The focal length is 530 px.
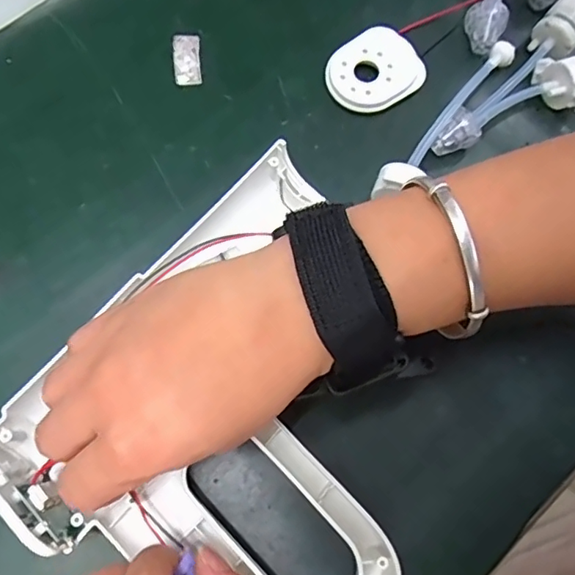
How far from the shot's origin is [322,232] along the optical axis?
18.4cm

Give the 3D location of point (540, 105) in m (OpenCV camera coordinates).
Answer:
(0.154, -0.110, 0.326)

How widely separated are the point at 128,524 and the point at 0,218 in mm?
178

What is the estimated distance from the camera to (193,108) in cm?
32.0

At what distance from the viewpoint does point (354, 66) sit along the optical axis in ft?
1.055

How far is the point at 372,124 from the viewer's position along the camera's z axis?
0.322 metres

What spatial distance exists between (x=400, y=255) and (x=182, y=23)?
23.9cm

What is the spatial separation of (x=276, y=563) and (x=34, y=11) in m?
0.347

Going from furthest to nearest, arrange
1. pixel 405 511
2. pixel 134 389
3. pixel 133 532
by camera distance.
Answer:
1. pixel 405 511
2. pixel 133 532
3. pixel 134 389

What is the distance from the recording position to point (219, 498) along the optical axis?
0.862 ft

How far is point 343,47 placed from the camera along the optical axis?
1.090 feet

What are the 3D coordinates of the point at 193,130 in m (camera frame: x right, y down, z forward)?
(-0.056, -0.093, 0.316)

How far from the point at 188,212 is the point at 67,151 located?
8.1cm

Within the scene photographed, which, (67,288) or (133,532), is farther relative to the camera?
(67,288)

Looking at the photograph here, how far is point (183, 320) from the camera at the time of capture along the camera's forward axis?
188 millimetres

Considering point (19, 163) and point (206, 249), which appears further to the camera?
point (19, 163)

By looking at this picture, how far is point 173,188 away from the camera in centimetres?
30.7

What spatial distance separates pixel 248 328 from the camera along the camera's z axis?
0.596ft

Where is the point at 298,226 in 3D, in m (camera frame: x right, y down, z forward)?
(0.004, -0.022, 0.188)

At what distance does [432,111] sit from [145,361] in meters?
0.235

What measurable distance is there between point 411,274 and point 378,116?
17.4 centimetres

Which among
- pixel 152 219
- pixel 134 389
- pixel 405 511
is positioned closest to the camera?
pixel 134 389

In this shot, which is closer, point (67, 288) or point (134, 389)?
point (134, 389)
